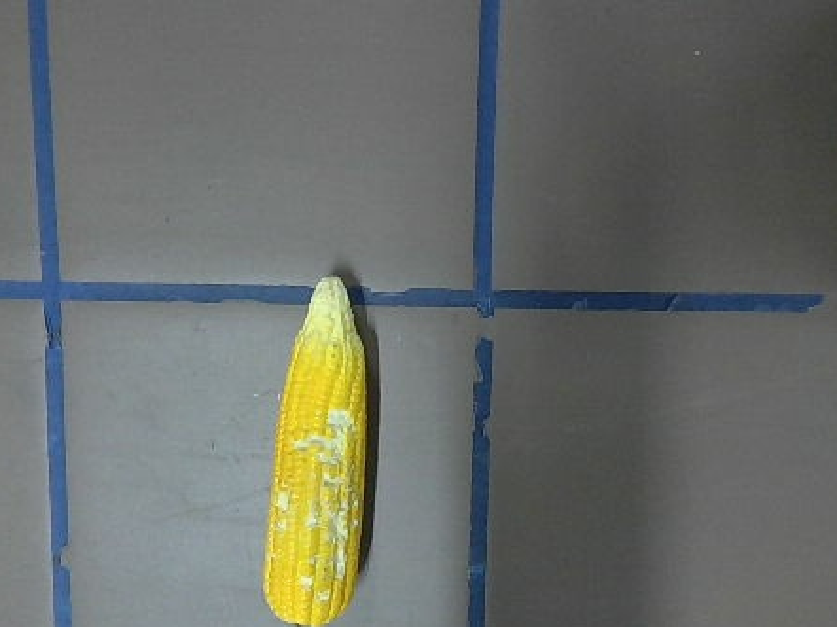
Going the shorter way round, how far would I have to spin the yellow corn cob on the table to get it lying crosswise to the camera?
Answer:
86 degrees.
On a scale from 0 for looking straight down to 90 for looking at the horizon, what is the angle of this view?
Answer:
5 degrees.
